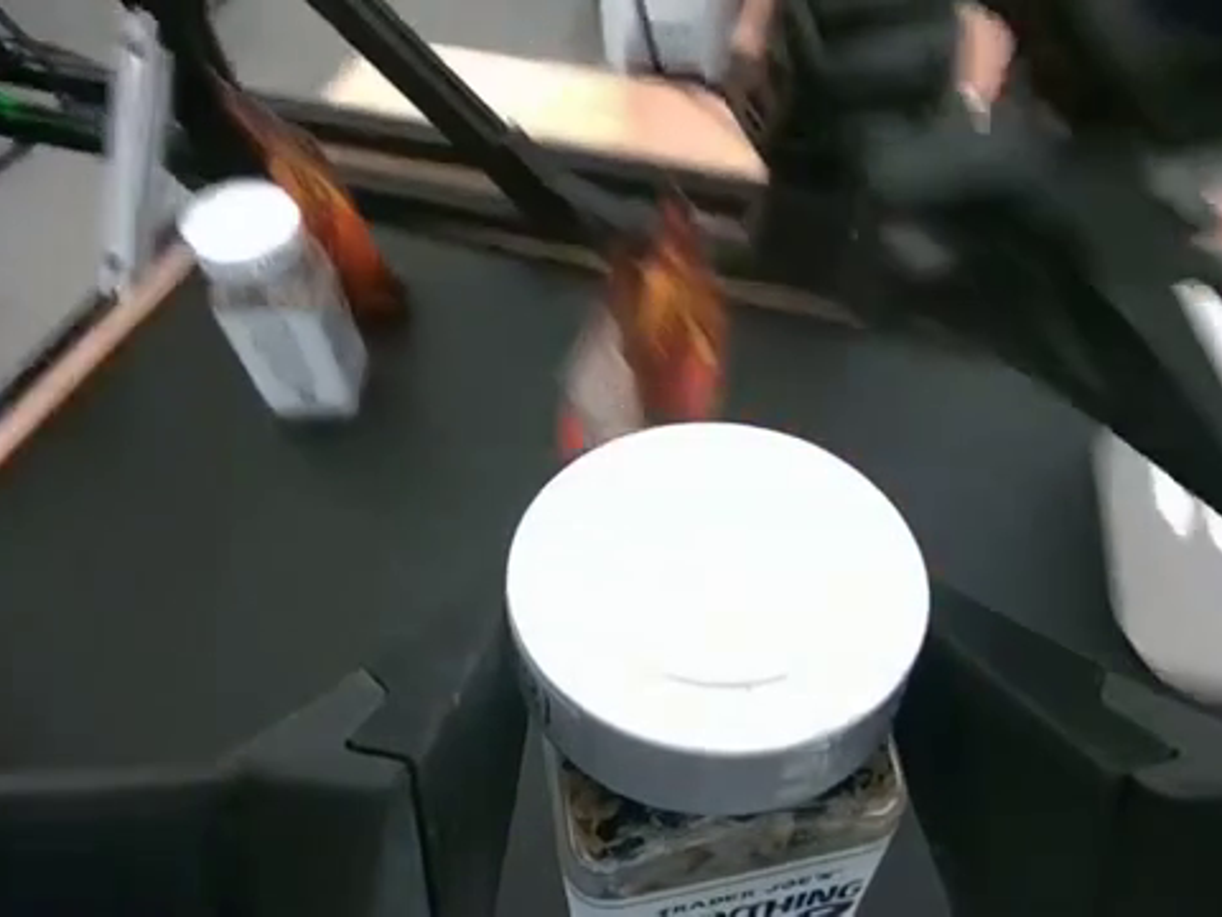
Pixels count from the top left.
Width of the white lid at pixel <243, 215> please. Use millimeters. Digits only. 45
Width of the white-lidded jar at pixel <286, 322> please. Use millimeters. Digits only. 51
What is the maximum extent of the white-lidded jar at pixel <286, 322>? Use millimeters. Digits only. 113
